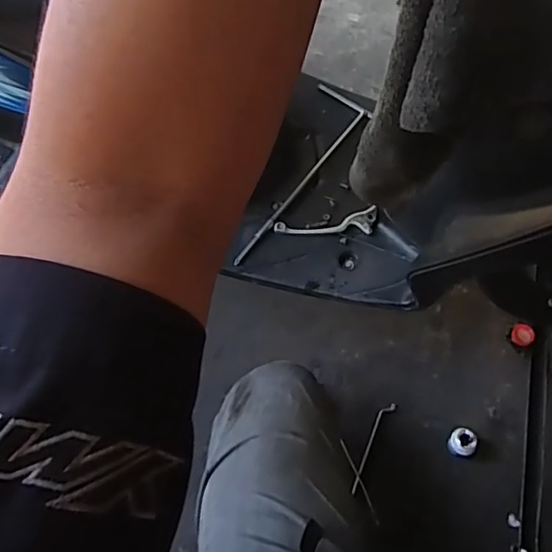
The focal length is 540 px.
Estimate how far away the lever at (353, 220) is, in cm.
84.1
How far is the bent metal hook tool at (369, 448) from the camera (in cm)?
92.9
